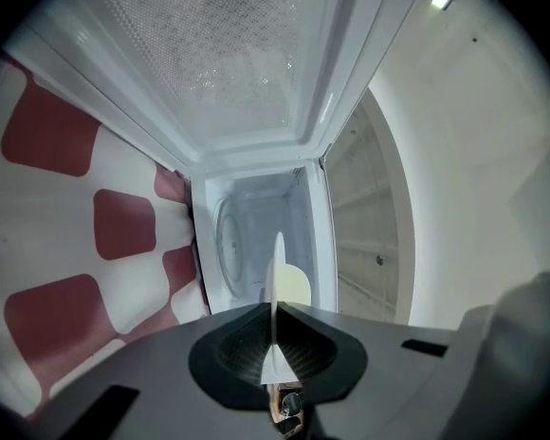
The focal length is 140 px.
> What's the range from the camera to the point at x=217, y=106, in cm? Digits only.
11.6
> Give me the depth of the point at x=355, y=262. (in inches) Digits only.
136.8
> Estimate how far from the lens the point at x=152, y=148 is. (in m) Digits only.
0.130
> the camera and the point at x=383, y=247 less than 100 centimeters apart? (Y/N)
N
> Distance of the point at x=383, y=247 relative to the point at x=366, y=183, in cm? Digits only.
139.1
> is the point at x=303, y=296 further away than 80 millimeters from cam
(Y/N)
Y
